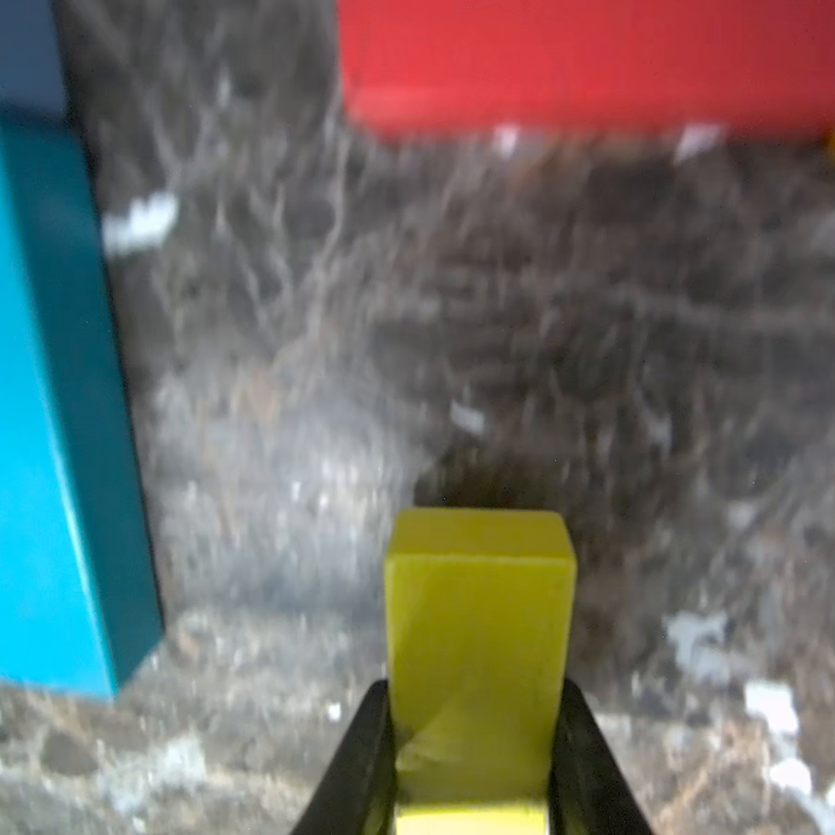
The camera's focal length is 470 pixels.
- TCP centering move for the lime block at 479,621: right by 0.1 cm, up by 3.2 cm
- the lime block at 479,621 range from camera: 7.0 cm
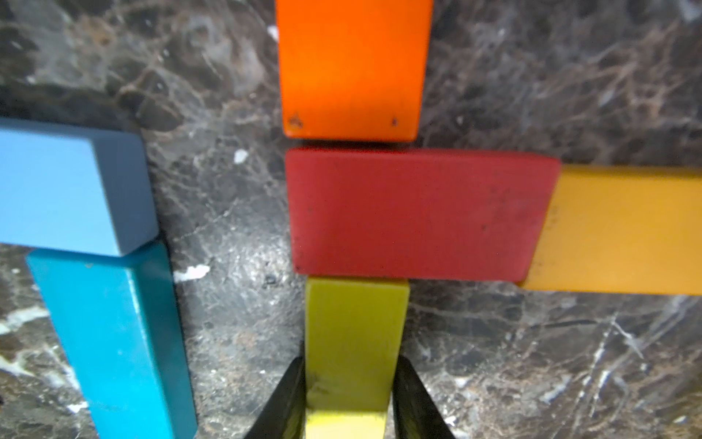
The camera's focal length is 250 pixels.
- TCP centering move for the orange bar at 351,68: right by 0.0 cm, up by 9.2 cm
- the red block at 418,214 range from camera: 6.0 cm
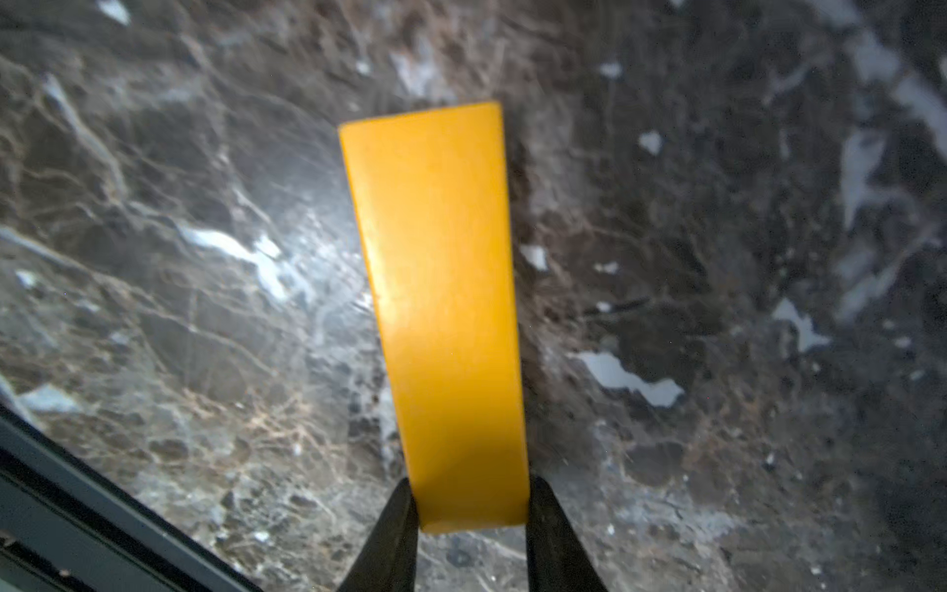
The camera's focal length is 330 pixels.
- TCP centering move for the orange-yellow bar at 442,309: left by 0.6 cm, up by 5.5 cm
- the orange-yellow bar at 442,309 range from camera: 7.1 cm
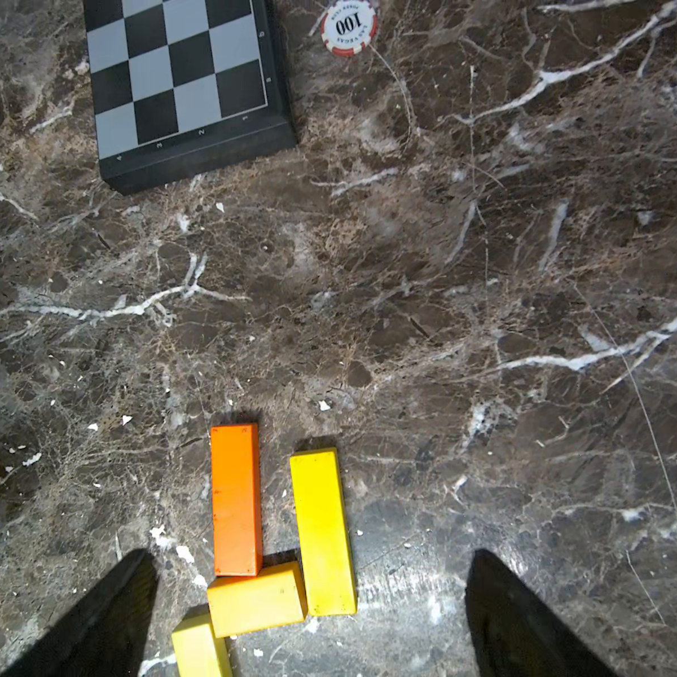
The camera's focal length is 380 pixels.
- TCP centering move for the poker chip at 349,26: right by 2.8 cm, up by 15.9 cm
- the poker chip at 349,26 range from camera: 27.7 cm
